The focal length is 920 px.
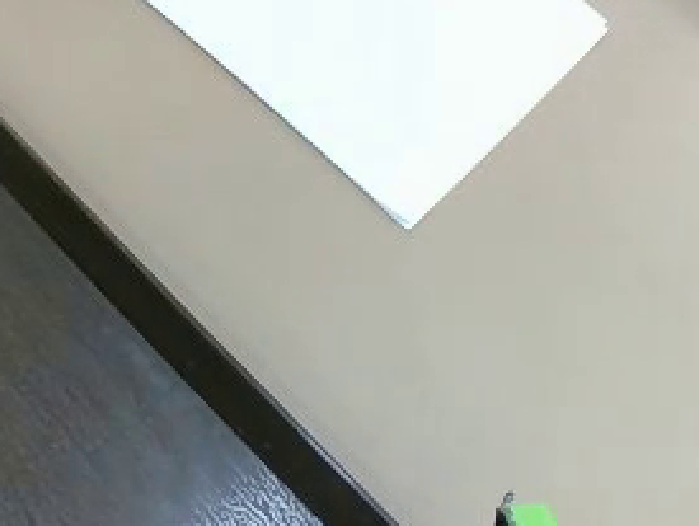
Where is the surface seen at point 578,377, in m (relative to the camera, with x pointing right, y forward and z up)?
(0.123, 0.478, -0.060)

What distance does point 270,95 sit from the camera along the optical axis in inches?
19.89

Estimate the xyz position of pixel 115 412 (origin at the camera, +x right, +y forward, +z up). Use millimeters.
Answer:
(-108, 416, -71)

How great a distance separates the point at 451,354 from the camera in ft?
1.535

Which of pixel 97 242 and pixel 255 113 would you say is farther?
pixel 255 113

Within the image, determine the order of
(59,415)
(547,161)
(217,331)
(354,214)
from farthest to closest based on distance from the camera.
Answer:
(547,161), (354,214), (217,331), (59,415)

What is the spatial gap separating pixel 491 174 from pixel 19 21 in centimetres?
28.4

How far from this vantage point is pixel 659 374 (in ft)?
1.604

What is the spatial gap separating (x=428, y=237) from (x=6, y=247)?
0.220m

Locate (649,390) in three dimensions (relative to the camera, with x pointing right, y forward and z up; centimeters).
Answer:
(16.5, 48.4, -6.8)

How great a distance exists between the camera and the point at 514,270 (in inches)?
19.46

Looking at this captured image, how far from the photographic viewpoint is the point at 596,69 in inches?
22.13

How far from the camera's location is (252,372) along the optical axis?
0.443m

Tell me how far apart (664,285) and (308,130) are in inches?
8.72

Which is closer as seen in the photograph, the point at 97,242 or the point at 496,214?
the point at 97,242

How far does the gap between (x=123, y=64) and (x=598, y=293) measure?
0.293 metres

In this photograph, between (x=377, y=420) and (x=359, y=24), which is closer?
(x=377, y=420)

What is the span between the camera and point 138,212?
1.519ft

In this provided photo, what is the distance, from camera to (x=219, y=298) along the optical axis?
0.454 metres

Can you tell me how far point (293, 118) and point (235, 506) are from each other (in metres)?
0.214

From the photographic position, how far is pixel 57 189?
0.428 metres

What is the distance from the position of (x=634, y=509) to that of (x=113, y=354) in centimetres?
27.7

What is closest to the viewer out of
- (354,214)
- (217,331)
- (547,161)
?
(217,331)
